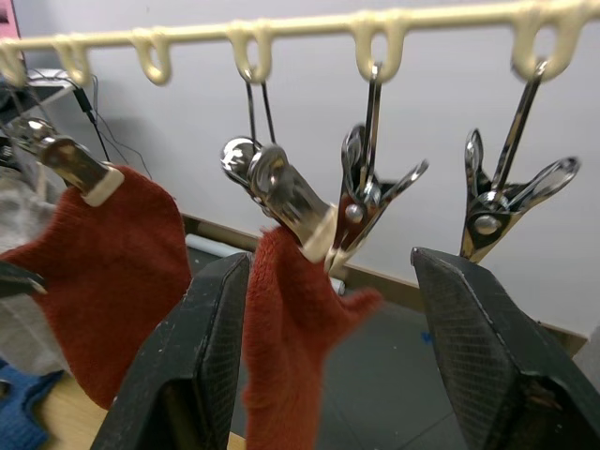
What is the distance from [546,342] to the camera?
6.3cm

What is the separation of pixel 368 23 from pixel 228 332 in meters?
0.123

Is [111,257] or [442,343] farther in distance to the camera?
[111,257]

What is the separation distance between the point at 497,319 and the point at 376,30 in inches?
4.60

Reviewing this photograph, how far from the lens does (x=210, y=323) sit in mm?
67

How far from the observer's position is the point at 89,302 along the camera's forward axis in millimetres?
218

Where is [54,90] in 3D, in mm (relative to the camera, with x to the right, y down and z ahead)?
(-594, -316, 872)

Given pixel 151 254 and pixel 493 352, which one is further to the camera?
pixel 151 254

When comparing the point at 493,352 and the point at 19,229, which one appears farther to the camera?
the point at 19,229

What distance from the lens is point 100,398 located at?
0.236 meters

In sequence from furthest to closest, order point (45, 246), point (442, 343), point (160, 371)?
point (45, 246), point (442, 343), point (160, 371)

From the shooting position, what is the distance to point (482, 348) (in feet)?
0.220

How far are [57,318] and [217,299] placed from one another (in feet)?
0.611

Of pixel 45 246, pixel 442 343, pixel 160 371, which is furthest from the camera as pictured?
pixel 45 246

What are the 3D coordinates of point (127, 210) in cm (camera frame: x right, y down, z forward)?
(-10.3, -0.7, 21.5)

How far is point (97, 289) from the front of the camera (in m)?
0.219

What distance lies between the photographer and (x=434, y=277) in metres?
0.090

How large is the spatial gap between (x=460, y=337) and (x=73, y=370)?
0.237 meters

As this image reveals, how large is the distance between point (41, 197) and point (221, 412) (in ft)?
0.668

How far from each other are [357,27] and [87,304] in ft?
0.689

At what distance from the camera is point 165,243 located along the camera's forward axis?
233mm

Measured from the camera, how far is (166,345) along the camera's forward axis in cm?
6.4

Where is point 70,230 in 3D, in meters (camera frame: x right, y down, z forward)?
(-0.126, 0.005, 0.198)
